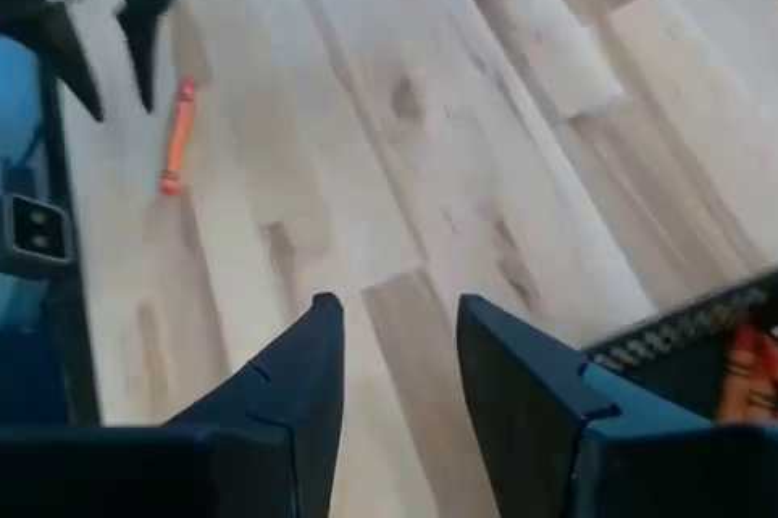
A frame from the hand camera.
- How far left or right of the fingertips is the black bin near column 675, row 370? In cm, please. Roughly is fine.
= right: 13
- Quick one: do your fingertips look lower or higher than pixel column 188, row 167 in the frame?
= lower
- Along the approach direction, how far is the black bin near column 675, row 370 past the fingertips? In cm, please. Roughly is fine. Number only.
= 10
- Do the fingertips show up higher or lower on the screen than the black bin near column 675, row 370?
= higher
